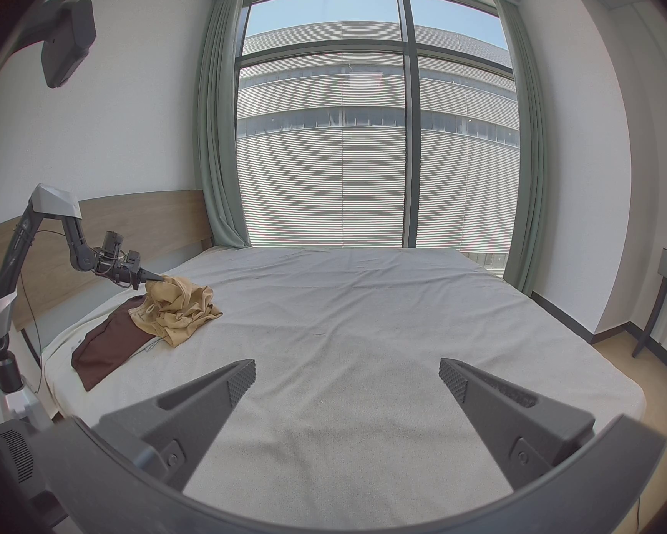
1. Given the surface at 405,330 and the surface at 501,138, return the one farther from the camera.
the surface at 501,138
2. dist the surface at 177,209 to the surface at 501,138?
around 2503 mm
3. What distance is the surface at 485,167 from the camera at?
around 1181 mm
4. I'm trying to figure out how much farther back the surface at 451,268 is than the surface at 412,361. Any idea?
around 568 mm
